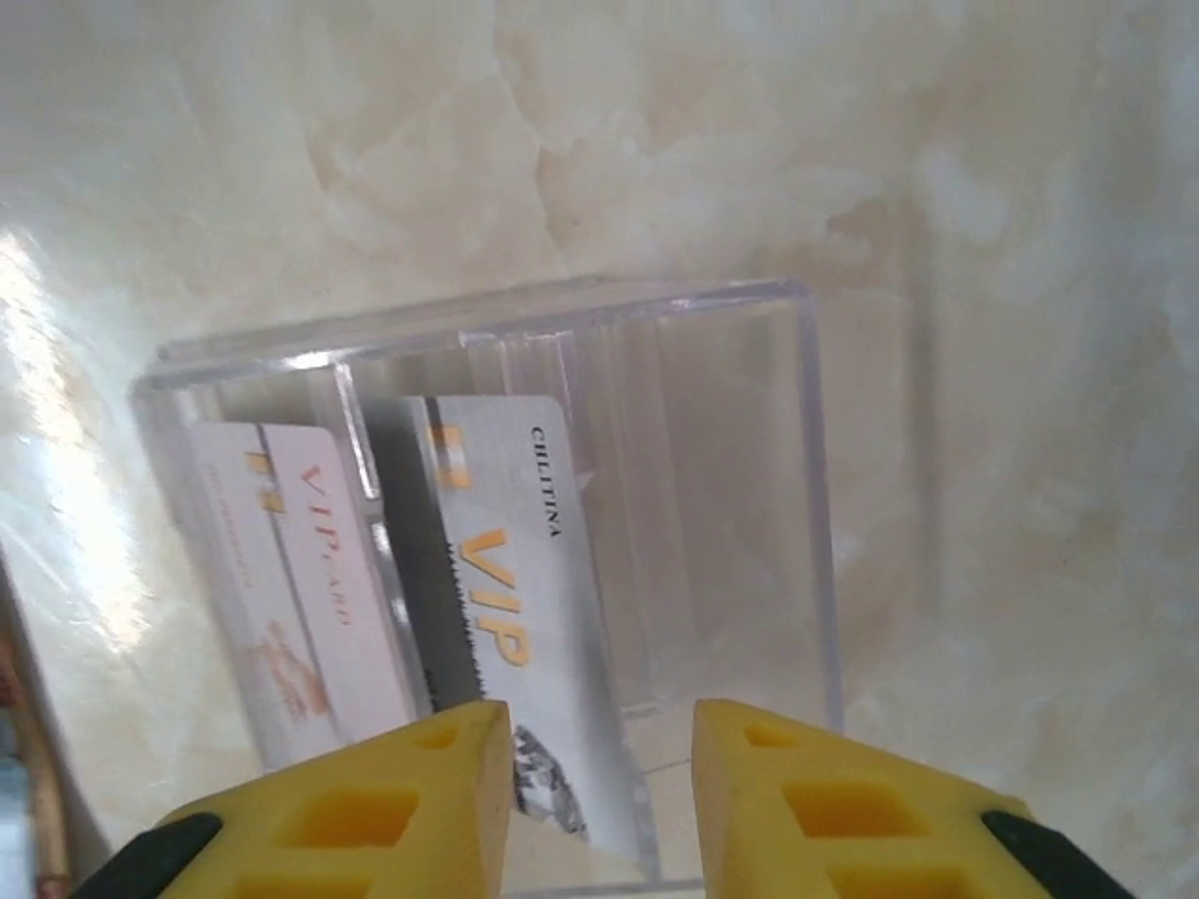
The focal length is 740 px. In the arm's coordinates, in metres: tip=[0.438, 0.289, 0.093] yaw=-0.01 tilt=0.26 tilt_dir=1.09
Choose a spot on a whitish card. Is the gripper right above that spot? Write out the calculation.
Whitish card: at (302, 564)
Going straight down, the gripper lands at: (581, 632)
Error right in the image ≈ -0.050 m
Error up in the image ≈ 0.005 m
Image right, in the arm's axes = (cos(yaw), sin(yaw)) = (cos(-0.01), sin(-0.01)) = (1.000, -0.010)
Image up, in the arm's axes = (-sin(yaw), cos(yaw)) = (0.010, 1.000)
Move = error right × image right + error up × image up = -0.050 × (1.000, -0.010) + 0.005 × (0.010, 1.000) = (-0.050, 0.005) m
Goal = tip + move = (0.438, 0.289) + (-0.050, 0.005) = (0.388, 0.294) m
Distance to move = √((-0.050)² + 0.005²) = 0.050 m
Lined up (within 0.02 m)? 0.050 ≥ 0.02, so no
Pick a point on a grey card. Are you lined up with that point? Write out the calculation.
Grey card: at (516, 583)
Going straight down, the gripper lands at: (581, 632)
Error right in the image ≈ -0.010 m
Error up in the image ≈ 0.006 m
Image right, in the arm's axes = (cos(yaw), sin(yaw)) = (cos(-0.01), sin(-0.01)) = (1.000, -0.010)
Image up, in the arm's axes = (-sin(yaw), cos(yaw)) = (0.010, 1.000)
Move = error right × image right + error up × image up = -0.010 × (1.000, -0.010) + 0.006 × (0.010, 1.000) = (-0.010, 0.006) m
Goal = tip + move = (0.438, 0.289) + (-0.010, 0.006) = (0.428, 0.295) m
Distance to move = √((-0.010)² + 0.006²) = 0.012 m
Lined up (within 0.02 m)? 0.012 < 0.02, so yes
